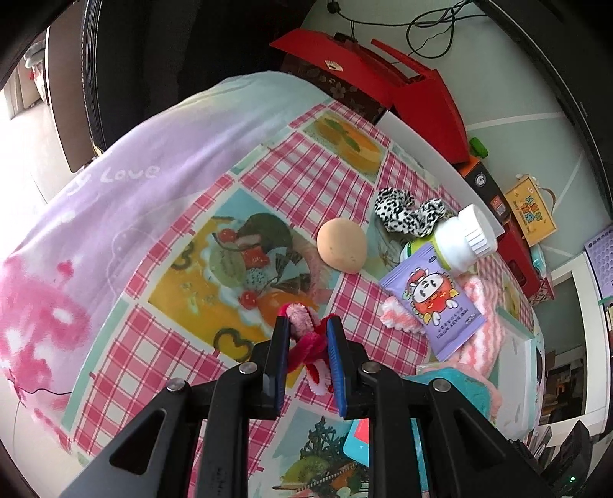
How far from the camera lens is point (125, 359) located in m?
0.11

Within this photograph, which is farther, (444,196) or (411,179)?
(444,196)

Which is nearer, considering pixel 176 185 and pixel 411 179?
pixel 176 185

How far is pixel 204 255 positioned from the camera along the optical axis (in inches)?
6.03

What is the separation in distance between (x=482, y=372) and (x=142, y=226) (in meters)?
0.33

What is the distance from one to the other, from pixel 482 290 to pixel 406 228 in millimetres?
103

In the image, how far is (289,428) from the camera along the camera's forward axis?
135 mm

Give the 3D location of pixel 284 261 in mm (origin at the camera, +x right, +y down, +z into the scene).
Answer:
(-16, -2, 182)

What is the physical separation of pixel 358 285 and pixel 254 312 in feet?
0.33

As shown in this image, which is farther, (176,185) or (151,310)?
(176,185)

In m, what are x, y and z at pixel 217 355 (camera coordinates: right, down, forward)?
(-0.056, 0.059, 0.135)

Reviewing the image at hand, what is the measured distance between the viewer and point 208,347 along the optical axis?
13.4 centimetres

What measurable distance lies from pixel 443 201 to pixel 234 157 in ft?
1.16

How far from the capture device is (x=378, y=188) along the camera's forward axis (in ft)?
0.93

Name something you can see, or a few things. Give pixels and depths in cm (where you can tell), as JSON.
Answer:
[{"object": "spotted scrunchie", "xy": [405, 215], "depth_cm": 21.3}, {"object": "white bottle", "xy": [466, 238], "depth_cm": 17.4}, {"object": "purple packet", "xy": [437, 302], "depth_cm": 18.9}, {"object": "fuzzy red-and-pink wire", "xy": [306, 337]}, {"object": "egg", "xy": [341, 245], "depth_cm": 19.5}, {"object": "pink-and-white towel", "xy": [479, 337], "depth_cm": 17.5}]

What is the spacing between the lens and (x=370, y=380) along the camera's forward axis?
67mm

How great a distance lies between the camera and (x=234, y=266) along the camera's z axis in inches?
6.31

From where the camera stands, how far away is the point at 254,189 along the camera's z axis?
193 mm
